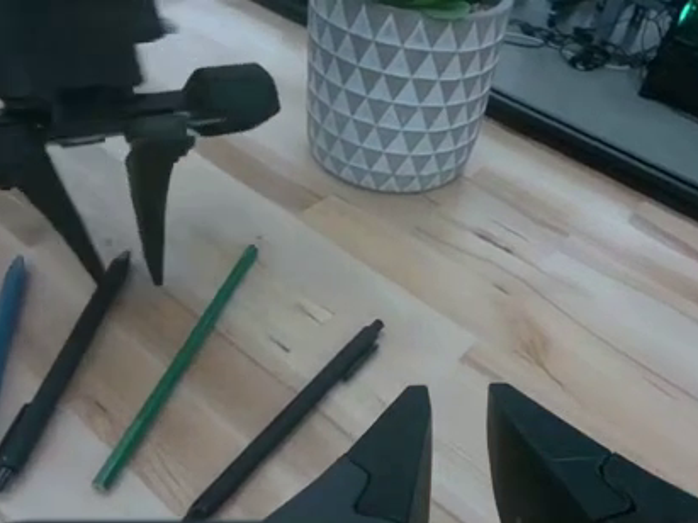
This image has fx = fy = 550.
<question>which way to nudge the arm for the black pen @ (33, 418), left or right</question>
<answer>left</answer>
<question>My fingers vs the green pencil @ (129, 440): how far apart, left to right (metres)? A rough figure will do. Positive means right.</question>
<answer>-0.14</answer>
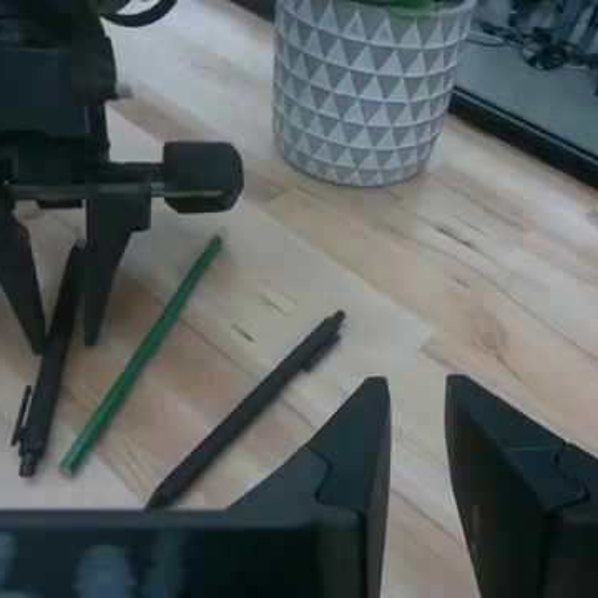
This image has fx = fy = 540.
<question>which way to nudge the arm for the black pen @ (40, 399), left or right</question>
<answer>left</answer>
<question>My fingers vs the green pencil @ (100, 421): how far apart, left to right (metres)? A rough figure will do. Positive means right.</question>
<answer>-0.13</answer>
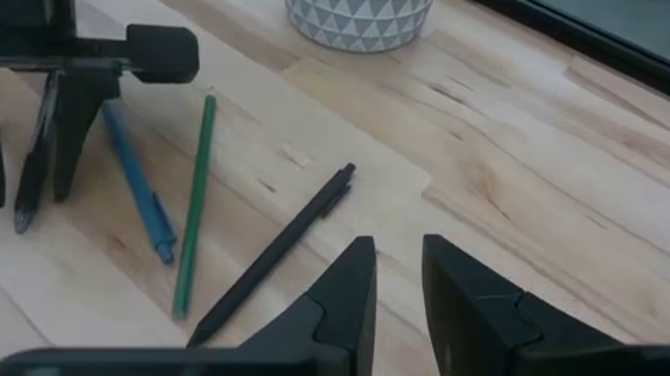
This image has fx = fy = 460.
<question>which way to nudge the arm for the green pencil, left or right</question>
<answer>left</answer>
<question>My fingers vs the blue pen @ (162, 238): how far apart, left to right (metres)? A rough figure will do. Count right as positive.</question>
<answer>-0.12</answer>
